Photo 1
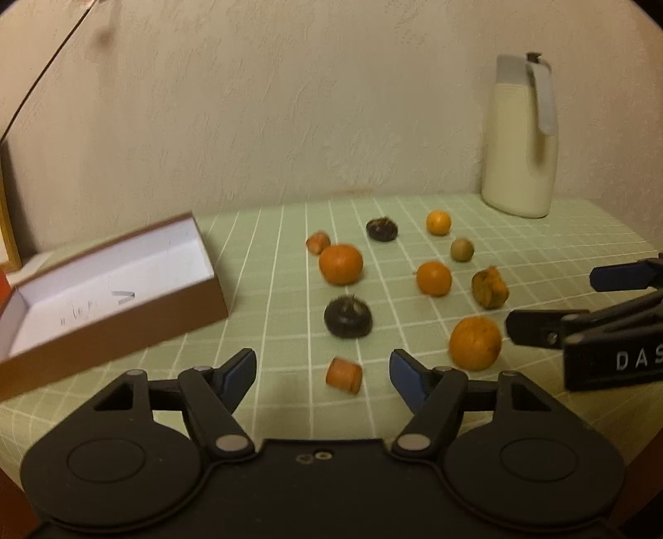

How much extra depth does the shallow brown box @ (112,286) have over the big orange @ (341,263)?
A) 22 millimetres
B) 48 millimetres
B)
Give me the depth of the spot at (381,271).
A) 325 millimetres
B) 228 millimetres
A)
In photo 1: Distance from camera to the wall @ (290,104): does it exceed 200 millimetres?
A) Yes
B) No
A)
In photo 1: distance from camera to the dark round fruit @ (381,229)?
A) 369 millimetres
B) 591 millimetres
A)
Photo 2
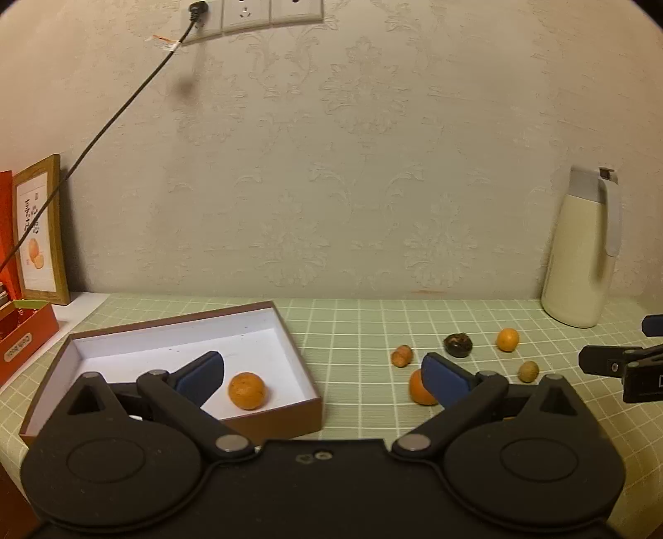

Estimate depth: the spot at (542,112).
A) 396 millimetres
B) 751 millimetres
A)
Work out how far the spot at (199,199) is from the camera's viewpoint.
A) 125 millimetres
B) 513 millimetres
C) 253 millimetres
B)
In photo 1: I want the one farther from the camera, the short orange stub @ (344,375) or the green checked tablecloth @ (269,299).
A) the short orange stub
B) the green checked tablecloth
B)
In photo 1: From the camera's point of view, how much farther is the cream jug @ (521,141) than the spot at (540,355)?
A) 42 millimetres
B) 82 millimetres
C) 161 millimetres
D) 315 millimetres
C)
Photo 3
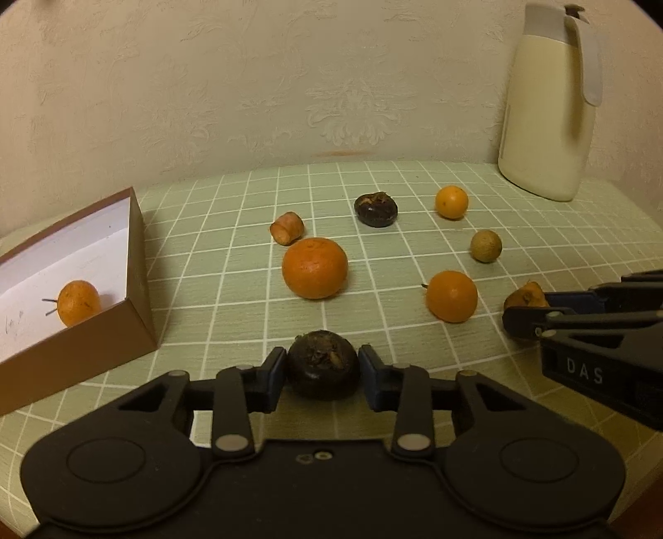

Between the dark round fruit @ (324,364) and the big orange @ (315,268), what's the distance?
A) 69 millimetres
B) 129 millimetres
A)
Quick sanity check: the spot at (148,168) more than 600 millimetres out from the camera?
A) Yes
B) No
B)
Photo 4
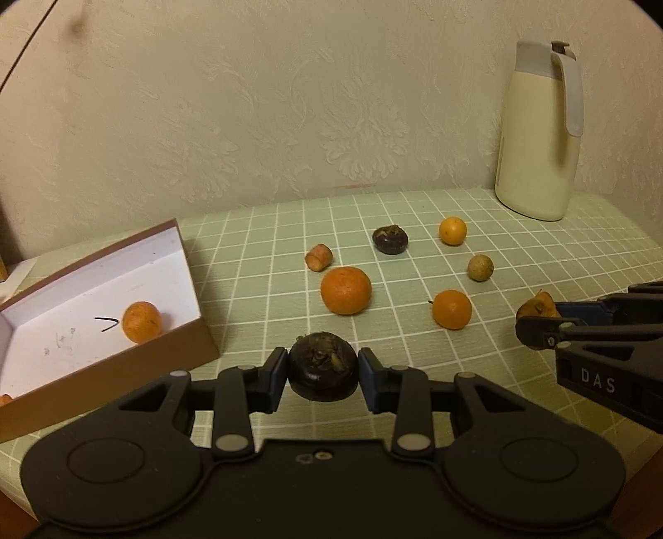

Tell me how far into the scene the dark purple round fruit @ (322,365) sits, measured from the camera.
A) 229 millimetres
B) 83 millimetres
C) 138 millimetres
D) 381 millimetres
C)
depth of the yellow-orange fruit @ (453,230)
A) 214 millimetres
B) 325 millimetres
B)
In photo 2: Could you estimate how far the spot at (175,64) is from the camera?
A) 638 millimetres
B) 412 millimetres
B)
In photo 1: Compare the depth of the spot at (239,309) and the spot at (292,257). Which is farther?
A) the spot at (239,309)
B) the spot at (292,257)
B)
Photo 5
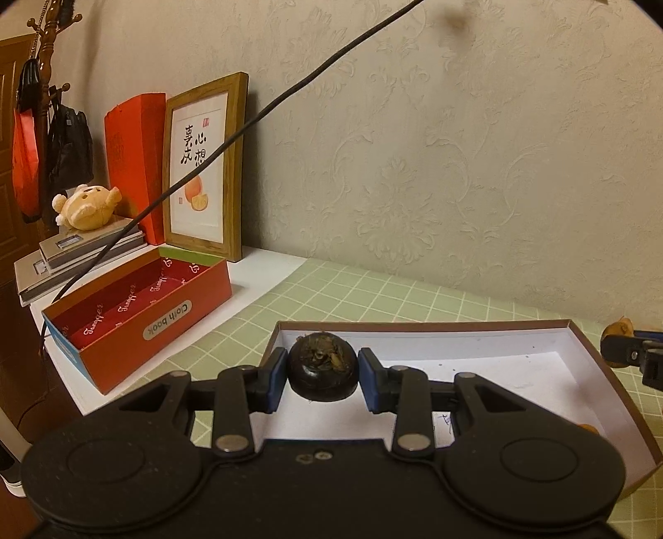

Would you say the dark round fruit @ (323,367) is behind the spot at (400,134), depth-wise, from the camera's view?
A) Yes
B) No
B)
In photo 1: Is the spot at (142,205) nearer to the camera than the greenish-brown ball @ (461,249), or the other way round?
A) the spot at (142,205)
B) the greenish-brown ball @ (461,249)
B)
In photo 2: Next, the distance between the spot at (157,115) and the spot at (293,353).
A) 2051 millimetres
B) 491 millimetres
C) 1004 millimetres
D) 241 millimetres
B)
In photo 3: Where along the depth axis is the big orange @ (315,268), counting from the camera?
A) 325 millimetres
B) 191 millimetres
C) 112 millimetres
B)
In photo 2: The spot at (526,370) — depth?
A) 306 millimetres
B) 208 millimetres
A)
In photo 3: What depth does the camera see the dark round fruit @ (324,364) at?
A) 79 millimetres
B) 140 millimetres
B)
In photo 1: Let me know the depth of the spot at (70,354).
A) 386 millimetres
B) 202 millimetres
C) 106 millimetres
B)
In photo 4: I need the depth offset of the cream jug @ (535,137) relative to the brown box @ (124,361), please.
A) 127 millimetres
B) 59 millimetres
A)
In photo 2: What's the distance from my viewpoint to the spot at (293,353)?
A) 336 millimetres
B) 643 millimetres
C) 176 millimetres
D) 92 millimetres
A)
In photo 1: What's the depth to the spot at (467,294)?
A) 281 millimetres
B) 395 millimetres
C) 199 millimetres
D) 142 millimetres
A)
